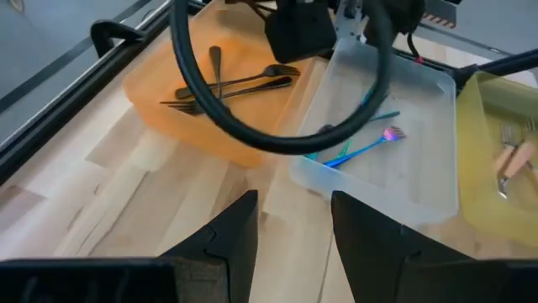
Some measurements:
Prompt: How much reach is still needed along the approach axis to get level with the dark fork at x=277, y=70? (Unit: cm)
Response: 37.1

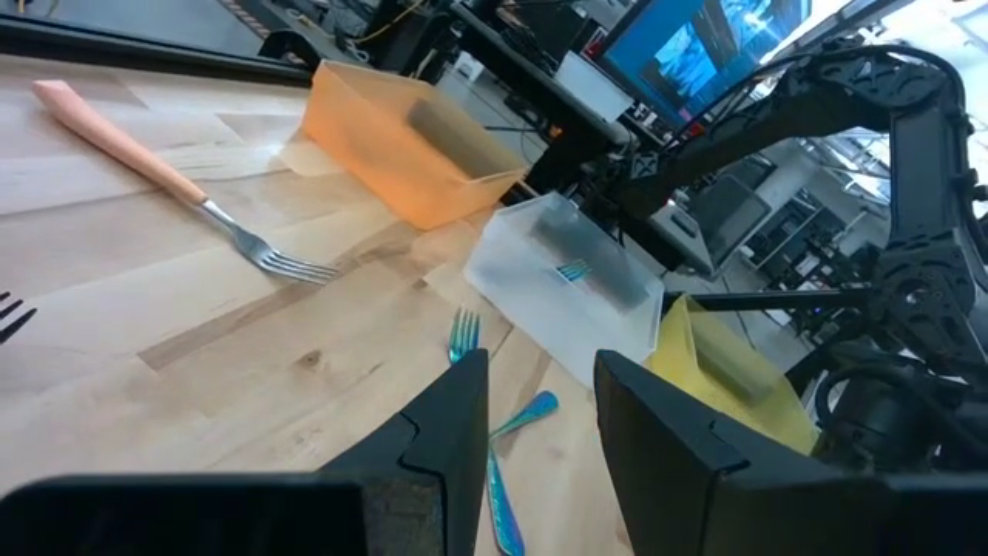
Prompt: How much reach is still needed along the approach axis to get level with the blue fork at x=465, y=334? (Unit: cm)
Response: 25.9

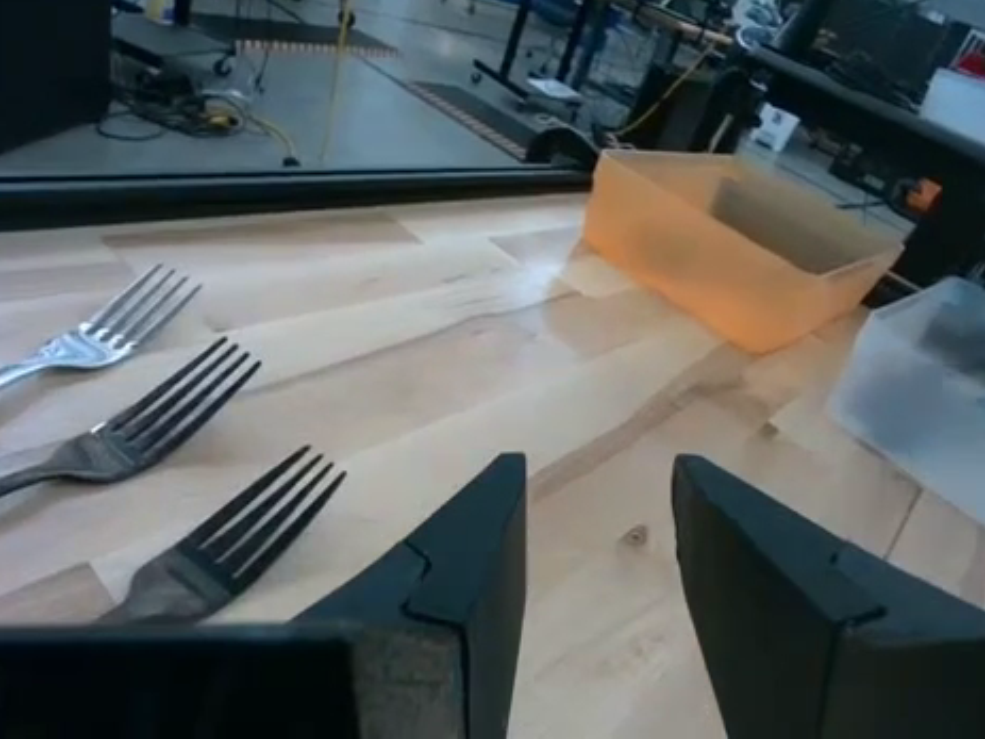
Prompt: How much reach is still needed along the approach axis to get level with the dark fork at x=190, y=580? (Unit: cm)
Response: 6.5

